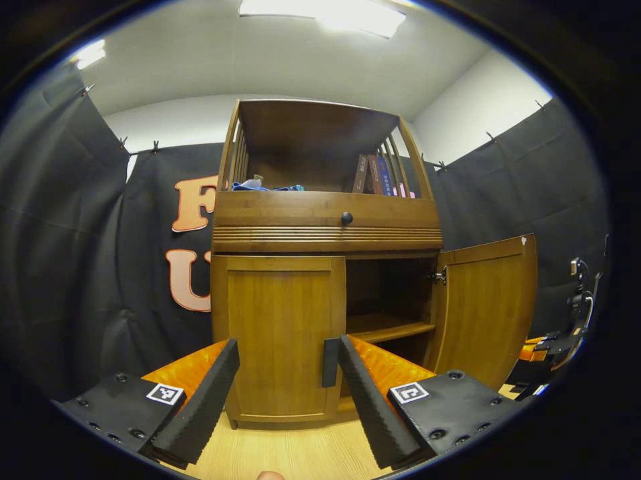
**how far away is the shoe cabinet at (322, 267) from the camera in this shot
A rough figure will do.**
It's roughly 43 centimeters from the lens.

**How far away does the spot at (433, 183) sit from the point where this was shot? A rough figure will do.**
Somewhere near 131 centimeters.

**Tell me how far into the scene the spot at (309, 161) sits, measured from the camera. A rough figure will do.**
Roughly 92 centimeters from the viewpoint.

**Camera distance of the spot at (209, 152)? A rough figure will do.**
That's 101 centimeters.

**Looking at this photo, what's the depth of the spot at (208, 171)? A rough figure will do.**
About 95 centimeters.

**Along the viewing direction, how far away is the spot at (282, 163)? A rough figure will do.**
Depth: 90 centimeters.

**What's the distance between the shoe cabinet at (322, 267) and the spot at (220, 289)? A rough figure will do.**
approx 22 centimeters

**Looking at this photo, is the spot at (187, 241) or the spot at (220, 289) farther from where the picture was taken?**
The spot at (187, 241) lies farther out.

